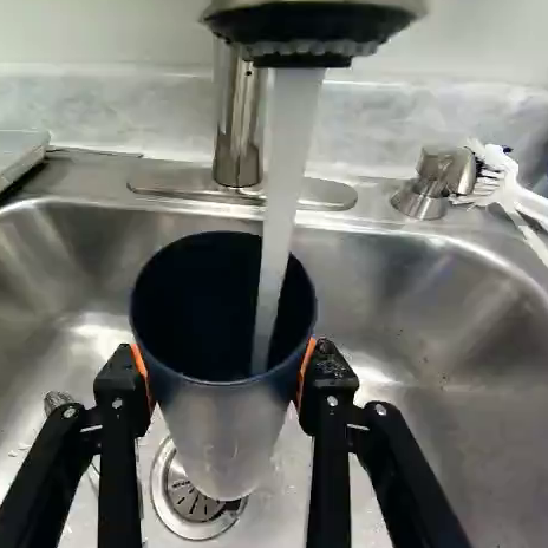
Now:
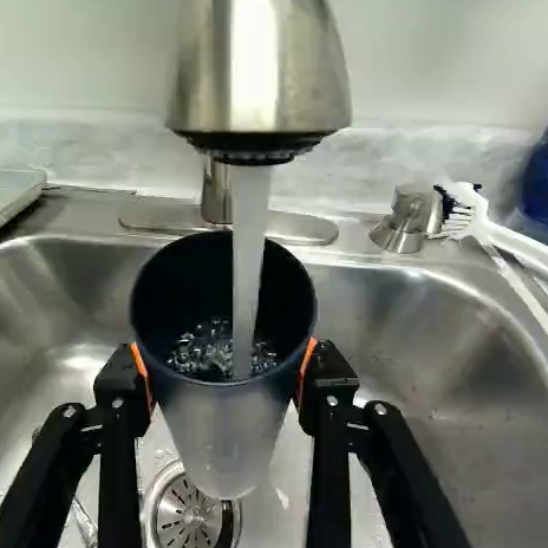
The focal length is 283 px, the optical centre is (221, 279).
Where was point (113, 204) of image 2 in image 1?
[120, 167]
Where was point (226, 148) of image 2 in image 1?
[277, 32]
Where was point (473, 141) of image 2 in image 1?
[504, 100]
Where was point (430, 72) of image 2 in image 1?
[463, 23]
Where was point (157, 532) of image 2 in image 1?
[168, 491]
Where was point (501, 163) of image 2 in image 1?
[530, 126]
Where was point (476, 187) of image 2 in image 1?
[505, 150]
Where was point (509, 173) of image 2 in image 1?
[539, 136]
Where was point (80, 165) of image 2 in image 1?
[85, 126]
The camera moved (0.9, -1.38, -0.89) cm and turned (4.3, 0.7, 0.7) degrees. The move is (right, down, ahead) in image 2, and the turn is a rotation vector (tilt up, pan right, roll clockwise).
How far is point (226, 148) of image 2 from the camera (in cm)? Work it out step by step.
Same point in image 1: (277, 32)
Lens distortion: small
Corrected for the turn = (277, 32) rotated by (-4.3, -0.7, -0.7) degrees = (268, 67)
Parallax in y = 67 - 148 = -81 px
Pixels from centre = 67 - 279 = -212 px
Depth = (focal length * move down - pixels from centre * move ahead) / parallax = (283 * (-1.38) - (-212) * (-0.89)) / (-81) = (-390.54 - 188.68) / (-81) = -579.22 / (-81) = 7.2 cm
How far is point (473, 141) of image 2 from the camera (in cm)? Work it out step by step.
Same point in image 1: (504, 100)
Lens distortion: too large to triangulate
Depth by eye: about 31.1 cm
